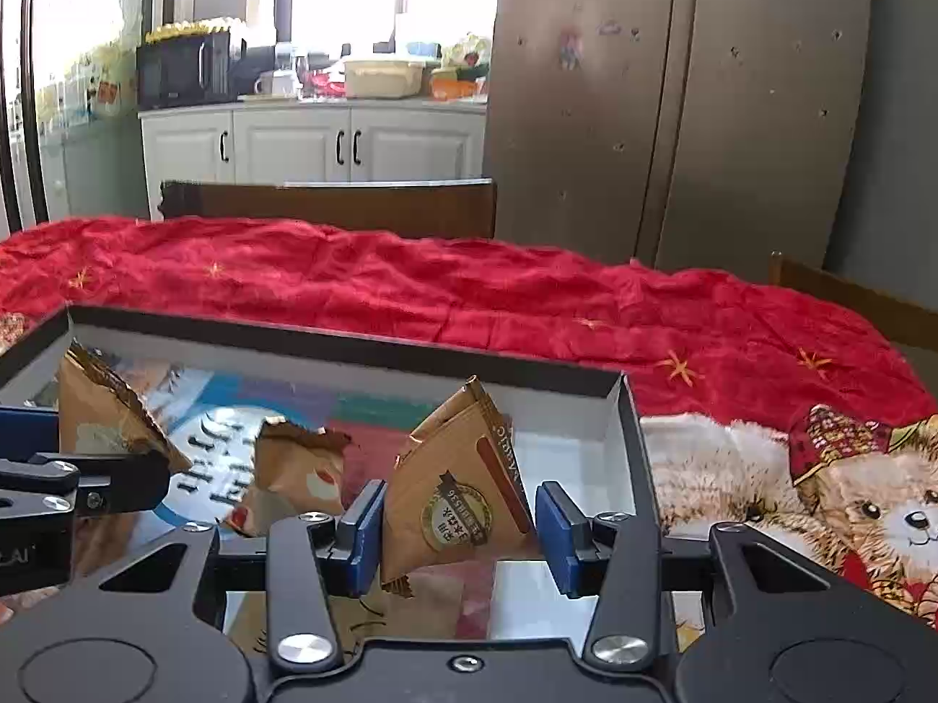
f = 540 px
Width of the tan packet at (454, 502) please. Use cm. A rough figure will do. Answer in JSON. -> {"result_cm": 3}
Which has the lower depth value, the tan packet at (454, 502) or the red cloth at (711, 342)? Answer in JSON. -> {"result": "tan packet"}
